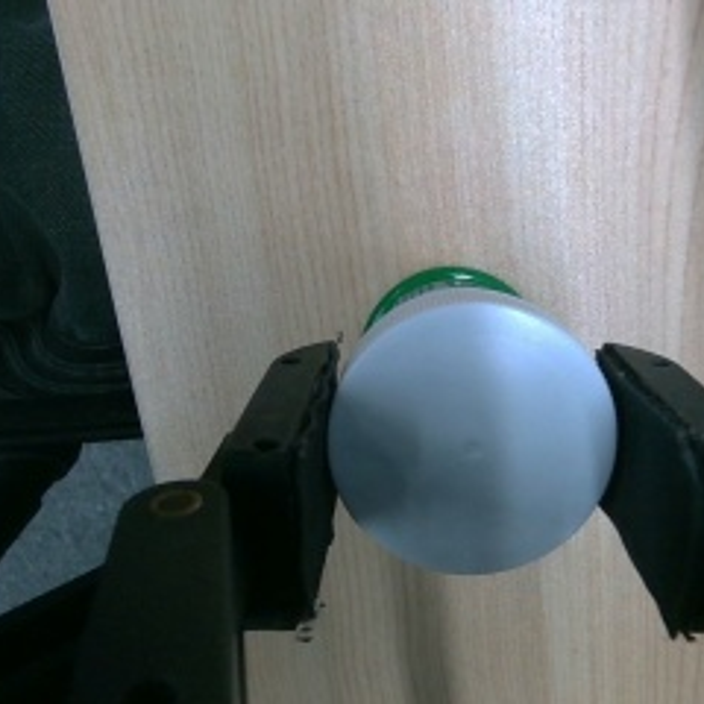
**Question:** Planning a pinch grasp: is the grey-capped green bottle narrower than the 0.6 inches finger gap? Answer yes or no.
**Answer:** No.

